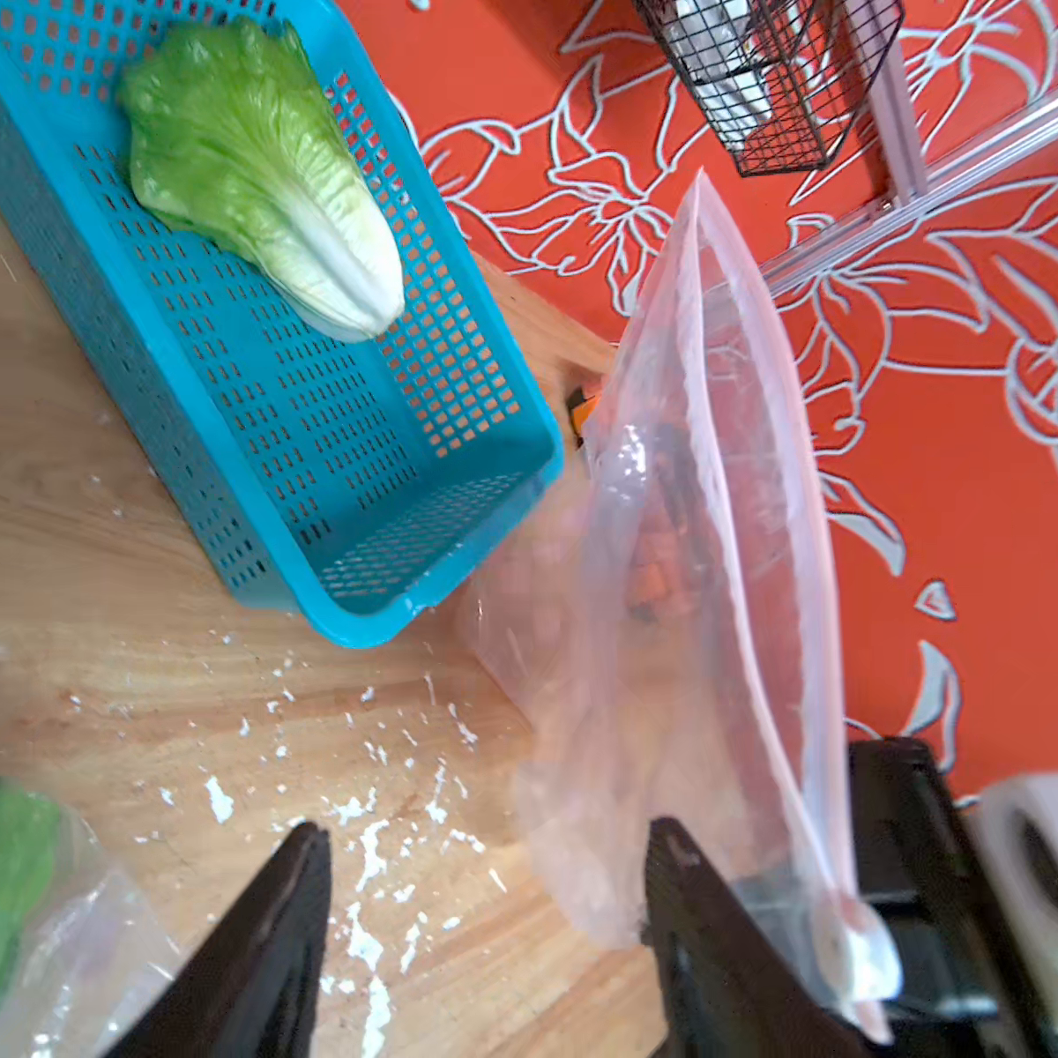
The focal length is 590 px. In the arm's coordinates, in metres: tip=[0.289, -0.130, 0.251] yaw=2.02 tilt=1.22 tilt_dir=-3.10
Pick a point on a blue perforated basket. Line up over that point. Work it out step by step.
Blue perforated basket: pixel (363, 440)
Going straight down, the gripper lands at: (44, 891)
Offset right in the image ~ 0.107 m
Offset up in the image ~ 0.265 m
Image right, in the arm's axes = (cos(yaw), sin(yaw)) = (cos(2.02), sin(2.02)) = (-0.434, 0.901)
Image up, in the arm's axes = (-sin(yaw), cos(yaw)) = (-0.901, -0.434)
Move = offset right * image right + offset up * image up = 0.107 * (-0.434, 0.901) + 0.265 * (-0.901, -0.434) = (-0.285, -0.019) m
Goal = tip + move = (0.289, -0.130) + (-0.285, -0.019) = (0.004, -0.149) m
Length of the move = sqrt((-0.285)**2 + (-0.019)**2) = 0.286 m
Lined up to begin with (within 0.02 m)? 0.286 >= 0.02, so no
